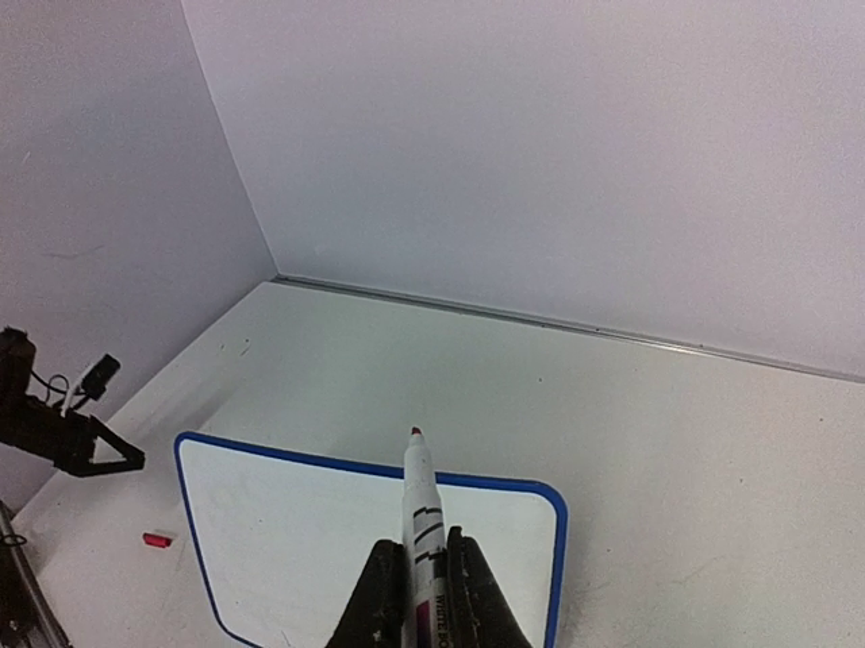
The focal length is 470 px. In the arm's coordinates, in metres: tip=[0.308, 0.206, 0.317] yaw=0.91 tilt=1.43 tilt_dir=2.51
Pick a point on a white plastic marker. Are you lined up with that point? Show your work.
White plastic marker: pixel (425, 540)
Spot straight below the gripper: (433, 557)
Offset right in the image ~ 0.000 m
Offset up in the image ~ 0.000 m
Image right, in the arm's axes = (cos(yaw), sin(yaw)) = (cos(0.91), sin(0.91)) = (0.614, 0.790)
Image up, in the arm's axes = (-sin(yaw), cos(yaw)) = (-0.790, 0.614)
Move = offset right * image right + offset up * image up = 0.000 * (0.614, 0.790) + 0.000 * (-0.790, 0.614) = (0.000, 0.000) m
New position = tip + move = (0.308, 0.206) + (0.000, 0.000) = (0.308, 0.206) m
Length of the move = sqrt(0.000**2 + 0.000**2) = 0.000 m
Lined up (within 0.02 m)? 0.000 < 0.02, so yes
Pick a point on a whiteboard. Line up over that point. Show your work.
Whiteboard: pixel (287, 525)
Spot straight below the gripper: (433, 557)
Offset right in the image ~ -0.132 m
Offset up in the image ~ 0.113 m
Image right, in the arm's axes = (cos(yaw), sin(yaw)) = (cos(0.91), sin(0.91)) = (0.614, 0.790)
Image up, in the arm's axes = (-sin(yaw), cos(yaw)) = (-0.790, 0.614)
Move = offset right * image right + offset up * image up = -0.132 * (0.614, 0.790) + 0.113 * (-0.790, 0.614) = (-0.170, -0.035) m
New position = tip + move = (0.308, 0.206) + (-0.170, -0.035) = (0.138, 0.171) m
Length of the move = sqrt((-0.170)**2 + (-0.035)**2) = 0.174 m
Lined up already (within 0.02 m)? 0.174 >= 0.02, so no
